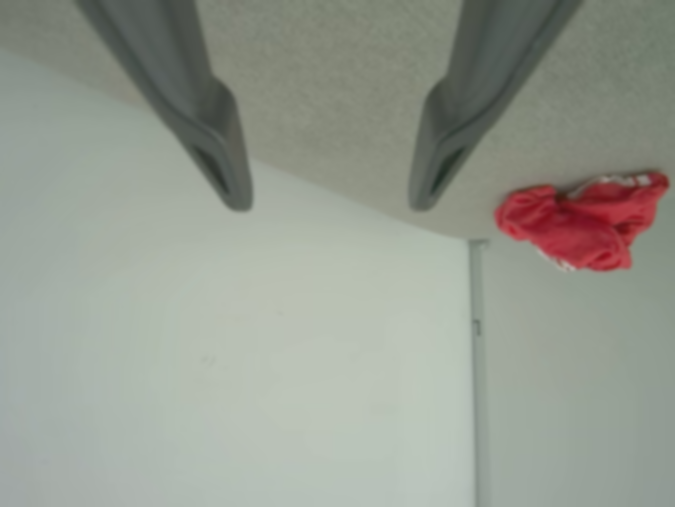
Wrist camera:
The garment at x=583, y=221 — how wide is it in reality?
3.9 in

